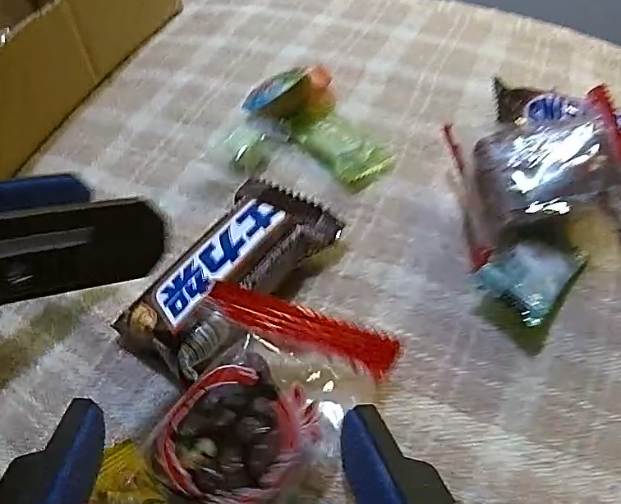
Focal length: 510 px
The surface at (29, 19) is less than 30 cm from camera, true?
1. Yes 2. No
1.
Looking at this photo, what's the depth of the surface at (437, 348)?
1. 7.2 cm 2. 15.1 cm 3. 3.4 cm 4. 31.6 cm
2.
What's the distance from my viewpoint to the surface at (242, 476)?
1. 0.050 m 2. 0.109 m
2.
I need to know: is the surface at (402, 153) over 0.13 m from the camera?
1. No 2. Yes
2.
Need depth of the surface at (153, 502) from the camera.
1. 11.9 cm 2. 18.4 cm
1.
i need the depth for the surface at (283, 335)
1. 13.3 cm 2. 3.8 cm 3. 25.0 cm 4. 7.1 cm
1.
